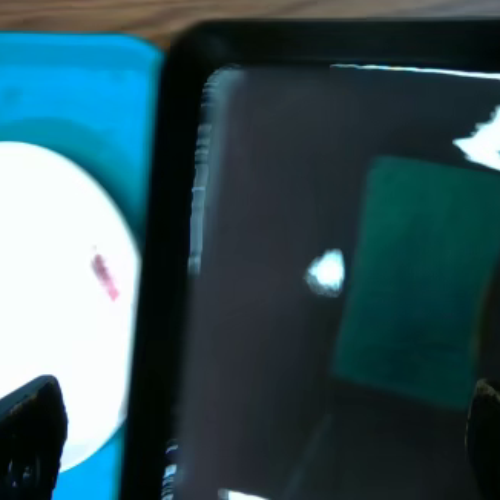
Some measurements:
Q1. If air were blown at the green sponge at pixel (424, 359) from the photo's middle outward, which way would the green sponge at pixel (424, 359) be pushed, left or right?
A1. right

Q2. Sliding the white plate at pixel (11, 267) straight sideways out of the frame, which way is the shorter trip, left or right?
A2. left

